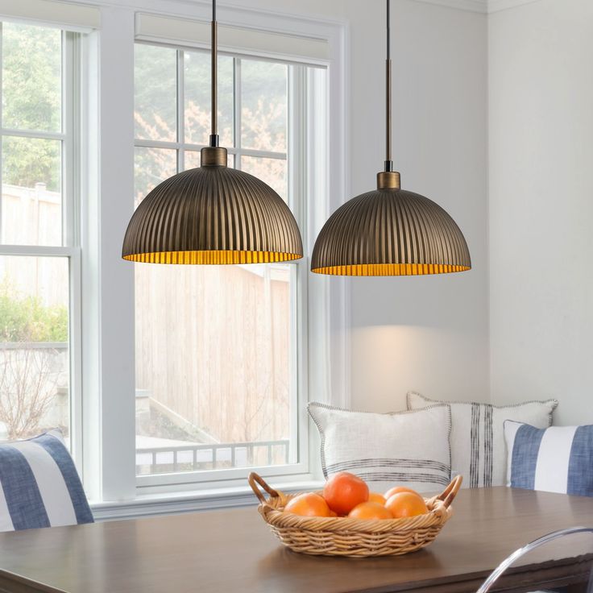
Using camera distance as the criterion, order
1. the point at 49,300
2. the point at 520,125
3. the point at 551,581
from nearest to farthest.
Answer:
the point at 551,581 < the point at 49,300 < the point at 520,125

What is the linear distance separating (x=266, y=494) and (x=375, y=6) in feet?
7.08

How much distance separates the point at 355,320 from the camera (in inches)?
153

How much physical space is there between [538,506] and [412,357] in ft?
4.81

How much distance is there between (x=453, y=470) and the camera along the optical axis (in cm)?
374

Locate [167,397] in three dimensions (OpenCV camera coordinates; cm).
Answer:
(-52, 41, 364)

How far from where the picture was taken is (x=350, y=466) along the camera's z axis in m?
3.55

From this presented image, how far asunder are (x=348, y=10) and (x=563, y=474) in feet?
6.95

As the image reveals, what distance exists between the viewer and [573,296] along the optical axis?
3.86 meters

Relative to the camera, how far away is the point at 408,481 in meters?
3.58

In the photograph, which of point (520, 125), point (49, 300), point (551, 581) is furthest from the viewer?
point (520, 125)

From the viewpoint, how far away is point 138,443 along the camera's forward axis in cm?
358

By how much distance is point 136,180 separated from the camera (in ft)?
11.9

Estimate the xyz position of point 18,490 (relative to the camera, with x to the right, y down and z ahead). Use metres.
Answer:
(-0.79, 0.55, 2.57)

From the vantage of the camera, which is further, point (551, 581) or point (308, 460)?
point (308, 460)

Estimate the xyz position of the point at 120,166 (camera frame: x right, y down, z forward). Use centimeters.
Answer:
(-67, -50, 348)

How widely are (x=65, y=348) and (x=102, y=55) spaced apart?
3.69 ft

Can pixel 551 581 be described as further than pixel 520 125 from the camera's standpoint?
No

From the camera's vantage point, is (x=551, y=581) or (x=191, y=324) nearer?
(x=551, y=581)

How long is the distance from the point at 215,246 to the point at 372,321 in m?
2.11

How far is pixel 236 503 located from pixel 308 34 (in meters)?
1.96

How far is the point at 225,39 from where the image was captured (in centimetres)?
364

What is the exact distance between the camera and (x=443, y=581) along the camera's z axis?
5.92 ft
